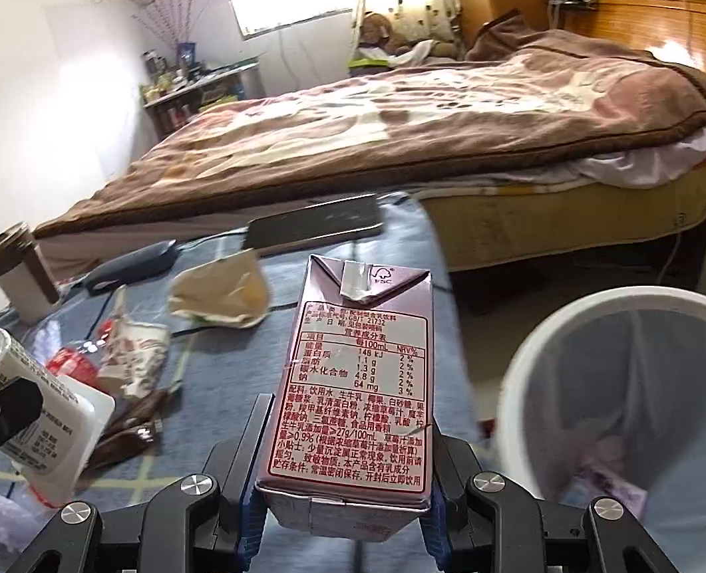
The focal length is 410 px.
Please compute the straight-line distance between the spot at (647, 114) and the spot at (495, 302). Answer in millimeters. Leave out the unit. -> 623
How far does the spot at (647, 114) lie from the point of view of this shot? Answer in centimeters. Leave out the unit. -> 68.6
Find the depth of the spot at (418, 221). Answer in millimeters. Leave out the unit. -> 421
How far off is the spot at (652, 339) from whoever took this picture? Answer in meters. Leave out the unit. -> 0.263
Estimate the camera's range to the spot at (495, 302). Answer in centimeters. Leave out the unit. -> 102.9
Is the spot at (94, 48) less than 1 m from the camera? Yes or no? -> no
